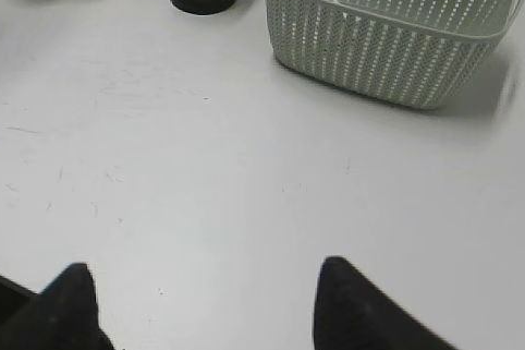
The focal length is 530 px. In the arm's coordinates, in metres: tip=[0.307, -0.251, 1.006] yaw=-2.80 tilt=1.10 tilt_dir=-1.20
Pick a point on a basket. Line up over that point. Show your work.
Basket: at (393, 24)
Where the gripper would land: below the picture
Offset right in the picture ≈ 0.144 m
Offset up in the picture ≈ 0.299 m
Picture right, in the arm's axes = (cos(yaw), sin(yaw)) = (cos(-2.80), sin(-2.80)) = (-0.942, -0.335)
Picture up, in the arm's axes = (-sin(yaw), cos(yaw)) = (0.335, -0.942)
Move = offset right × picture right + offset up × picture up = 0.144 × (-0.942, -0.335) + 0.299 × (0.335, -0.942) = (-0.035, -0.330) m
Goal = tip + move = (0.307, -0.251) + (-0.035, -0.330) = (0.272, -0.581) m
Length of the move = √((-0.035)² + (-0.330)²) = 0.332 m
Lined up before the move (within 0.02 m)? 0.332 ≥ 0.02, so no
